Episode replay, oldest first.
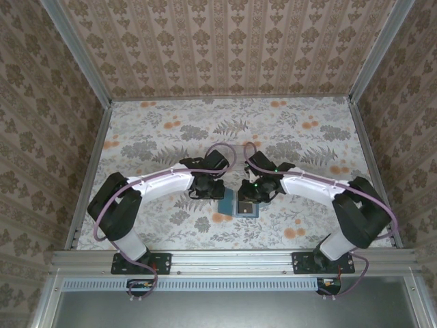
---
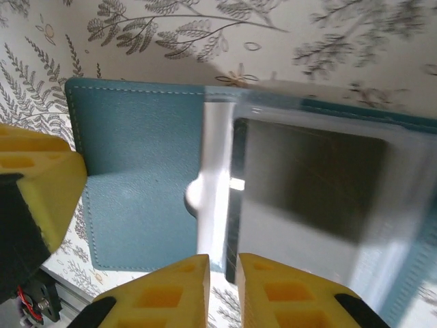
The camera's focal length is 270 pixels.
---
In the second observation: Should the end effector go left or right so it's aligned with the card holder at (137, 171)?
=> left
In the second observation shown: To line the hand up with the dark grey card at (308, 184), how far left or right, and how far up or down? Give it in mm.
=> right: 31 mm, up: 23 mm
